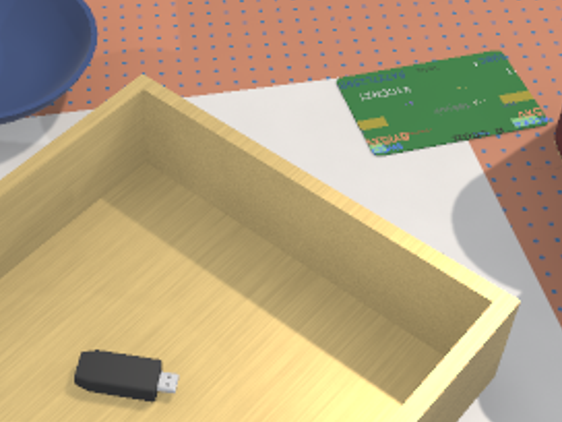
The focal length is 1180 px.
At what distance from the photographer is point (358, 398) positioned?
45.4 cm

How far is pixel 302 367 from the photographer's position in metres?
0.461

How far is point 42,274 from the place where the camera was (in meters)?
0.481

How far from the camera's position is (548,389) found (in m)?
0.466

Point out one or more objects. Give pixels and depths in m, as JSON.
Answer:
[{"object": "card", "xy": [441, 102], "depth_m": 0.568}, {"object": "tray", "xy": [133, 274], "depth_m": 0.485}, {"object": "plug", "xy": [122, 375], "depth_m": 0.443}]

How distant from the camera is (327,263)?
1.584 feet

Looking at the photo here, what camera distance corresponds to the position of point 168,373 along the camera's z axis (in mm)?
448
